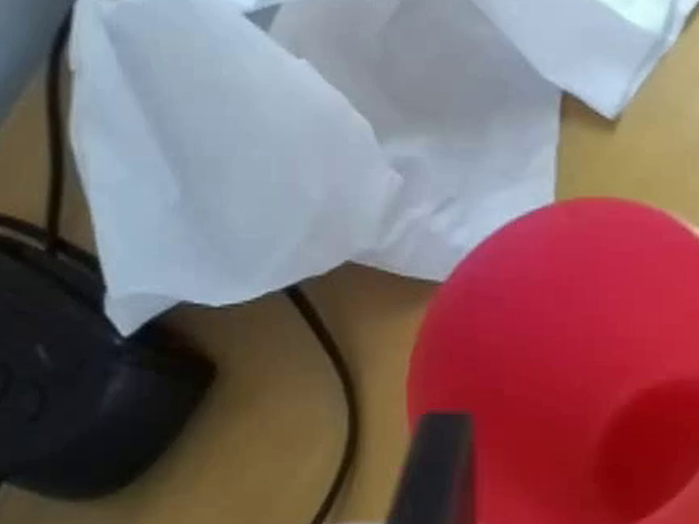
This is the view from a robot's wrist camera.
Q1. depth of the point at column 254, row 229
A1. About 35.9 cm.

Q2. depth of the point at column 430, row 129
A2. About 37.5 cm.

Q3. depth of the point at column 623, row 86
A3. About 35.7 cm.

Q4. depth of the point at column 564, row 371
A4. About 28.4 cm.

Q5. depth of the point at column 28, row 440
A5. About 37.9 cm.

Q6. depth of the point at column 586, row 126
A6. About 36.2 cm.

